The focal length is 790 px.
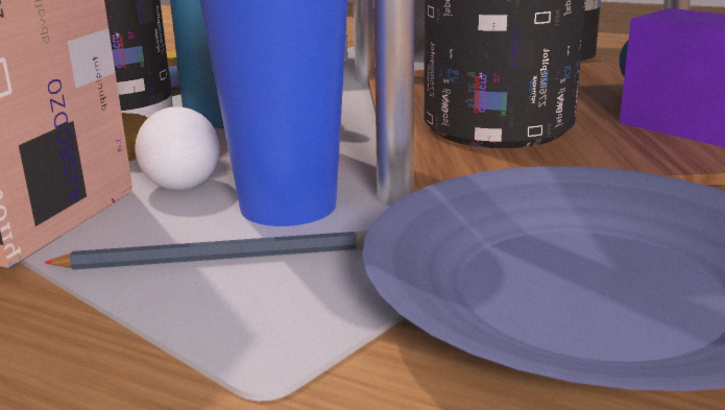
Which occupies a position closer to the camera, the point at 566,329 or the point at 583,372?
the point at 583,372

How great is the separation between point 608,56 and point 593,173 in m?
0.331

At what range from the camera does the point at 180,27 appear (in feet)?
1.604

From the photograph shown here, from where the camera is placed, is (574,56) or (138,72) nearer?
(574,56)

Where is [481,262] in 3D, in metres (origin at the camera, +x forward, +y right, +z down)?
(0.320, 0.048, 0.023)

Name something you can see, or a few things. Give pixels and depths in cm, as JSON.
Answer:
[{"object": "block", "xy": [700, 75], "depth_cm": 42.9}, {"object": "cup", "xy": [279, 78], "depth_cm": 33.2}, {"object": "plate", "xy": [587, 275], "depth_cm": 30.8}, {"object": "pencil", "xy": [211, 250], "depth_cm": 33.2}]

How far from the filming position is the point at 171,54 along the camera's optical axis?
0.604 metres

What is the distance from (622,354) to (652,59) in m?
0.239

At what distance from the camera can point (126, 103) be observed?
1.619 feet

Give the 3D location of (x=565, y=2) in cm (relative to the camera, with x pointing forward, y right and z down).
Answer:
(40.9, 10.4, -10.3)

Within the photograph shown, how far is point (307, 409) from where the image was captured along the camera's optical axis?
0.247 m

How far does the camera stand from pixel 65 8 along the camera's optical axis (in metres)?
0.346

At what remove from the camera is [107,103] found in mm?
381

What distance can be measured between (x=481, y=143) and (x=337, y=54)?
4.85 inches

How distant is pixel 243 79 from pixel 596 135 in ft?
0.719

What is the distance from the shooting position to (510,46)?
1.344 ft

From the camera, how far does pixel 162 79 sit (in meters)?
0.509

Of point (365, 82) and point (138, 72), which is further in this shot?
point (365, 82)
